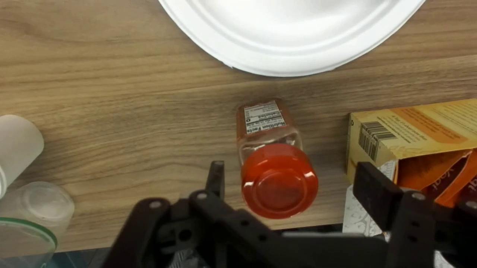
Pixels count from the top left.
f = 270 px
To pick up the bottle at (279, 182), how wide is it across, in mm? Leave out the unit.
36
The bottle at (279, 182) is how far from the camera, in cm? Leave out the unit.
14.7
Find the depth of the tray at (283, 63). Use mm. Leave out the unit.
210
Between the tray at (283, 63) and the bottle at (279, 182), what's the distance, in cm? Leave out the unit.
10.4
